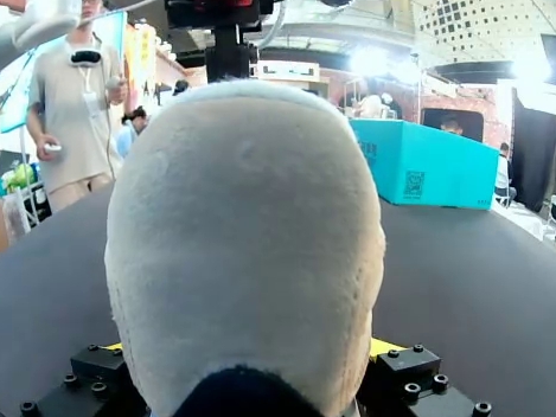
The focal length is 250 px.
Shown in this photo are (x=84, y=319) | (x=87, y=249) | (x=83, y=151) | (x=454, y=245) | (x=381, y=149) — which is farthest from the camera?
(x=83, y=151)

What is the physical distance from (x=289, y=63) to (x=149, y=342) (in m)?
5.55

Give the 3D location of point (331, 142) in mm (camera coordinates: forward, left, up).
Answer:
(55, -12, 15)

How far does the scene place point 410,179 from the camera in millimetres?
377

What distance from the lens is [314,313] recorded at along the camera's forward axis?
49 millimetres

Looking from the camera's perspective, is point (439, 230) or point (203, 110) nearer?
point (203, 110)

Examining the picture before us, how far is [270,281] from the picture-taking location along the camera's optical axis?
0.05 meters

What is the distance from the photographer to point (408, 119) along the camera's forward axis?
4709 millimetres

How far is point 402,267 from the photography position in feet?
0.69

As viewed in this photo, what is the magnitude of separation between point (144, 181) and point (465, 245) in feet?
1.13

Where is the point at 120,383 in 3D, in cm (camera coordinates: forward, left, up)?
(5.2, 4.9, -5.3)

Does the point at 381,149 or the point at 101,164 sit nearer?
the point at 381,149

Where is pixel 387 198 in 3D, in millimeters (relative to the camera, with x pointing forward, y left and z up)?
(408, -190, 22)

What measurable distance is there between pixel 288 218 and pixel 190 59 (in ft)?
19.86

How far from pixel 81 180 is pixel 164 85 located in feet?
13.83

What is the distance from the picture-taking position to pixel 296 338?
0.05 metres

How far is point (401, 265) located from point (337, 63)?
5676 mm

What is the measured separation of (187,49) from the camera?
4.49m

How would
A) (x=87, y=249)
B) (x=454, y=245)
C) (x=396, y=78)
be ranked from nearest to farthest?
(x=87, y=249)
(x=454, y=245)
(x=396, y=78)

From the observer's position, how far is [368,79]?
15.141 feet

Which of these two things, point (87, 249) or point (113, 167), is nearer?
point (87, 249)

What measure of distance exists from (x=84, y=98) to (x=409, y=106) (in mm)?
5645

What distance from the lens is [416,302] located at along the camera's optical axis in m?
0.16
